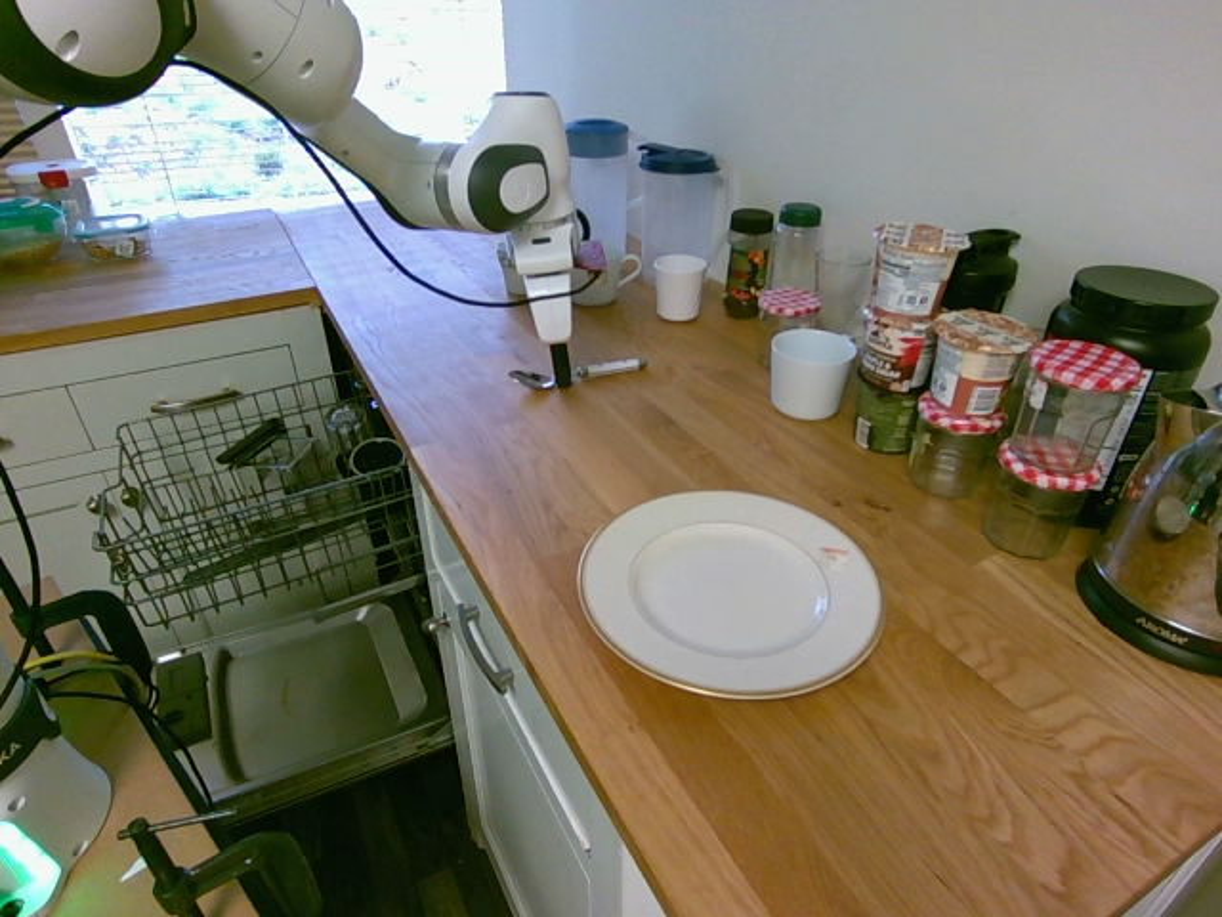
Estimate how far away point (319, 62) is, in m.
0.540
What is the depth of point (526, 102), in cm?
75.4
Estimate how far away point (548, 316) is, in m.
0.818
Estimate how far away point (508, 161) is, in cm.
72.1
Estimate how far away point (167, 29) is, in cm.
41.8
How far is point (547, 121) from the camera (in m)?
0.770
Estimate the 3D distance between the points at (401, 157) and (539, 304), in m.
0.204
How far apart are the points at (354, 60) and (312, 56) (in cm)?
3.8
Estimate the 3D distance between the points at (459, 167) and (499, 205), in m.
0.052
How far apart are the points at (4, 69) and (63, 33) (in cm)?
4.3
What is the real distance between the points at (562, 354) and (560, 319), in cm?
9.6
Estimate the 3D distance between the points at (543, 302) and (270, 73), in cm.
34.7
